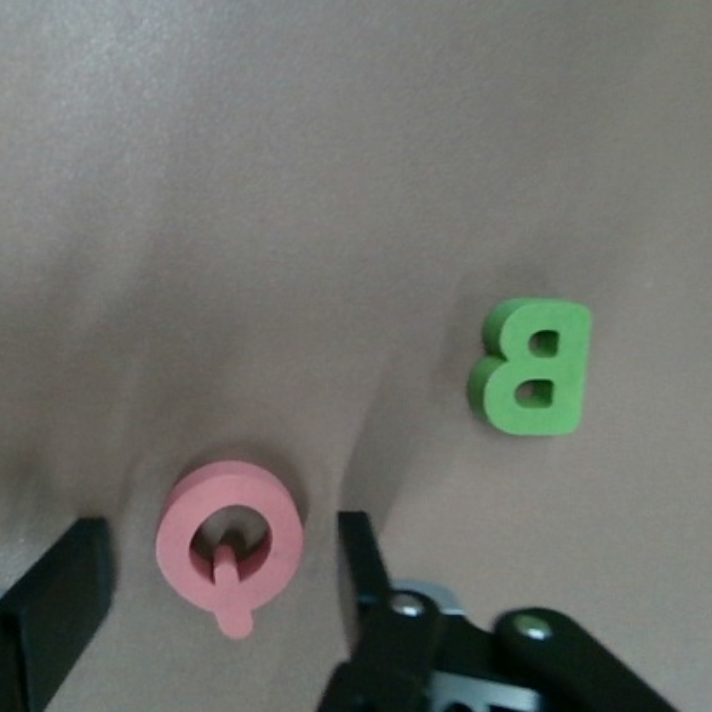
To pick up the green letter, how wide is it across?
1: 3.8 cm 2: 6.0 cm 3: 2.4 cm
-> 3
